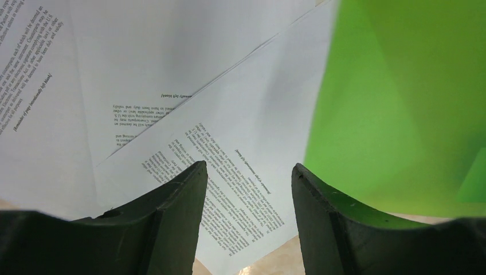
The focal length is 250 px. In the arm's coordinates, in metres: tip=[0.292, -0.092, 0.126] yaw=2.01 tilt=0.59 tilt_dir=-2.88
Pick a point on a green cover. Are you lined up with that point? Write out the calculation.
Green cover: pixel (397, 140)
Going straight down, the gripper lands at: (234, 125)
Gap right in the image: about 0.185 m
Gap up in the image: about -0.021 m
Image right, in the arm's axes = (cos(yaw), sin(yaw)) = (cos(2.01), sin(2.01)) = (-0.425, 0.905)
Image up, in the arm's axes = (-sin(yaw), cos(yaw)) = (-0.905, -0.425)
Move = gap right * image right + gap up * image up = 0.185 * (-0.425, 0.905) + (-0.021) * (-0.905, -0.425) = (-0.060, 0.176) m
New position = tip + move = (0.292, -0.092) + (-0.060, 0.176) = (0.232, 0.084) m
Distance to move = sqrt((-0.060)^2 + 0.176^2) = 0.186 m
Lined up (within 0.02 m)? 0.186 >= 0.02, so no
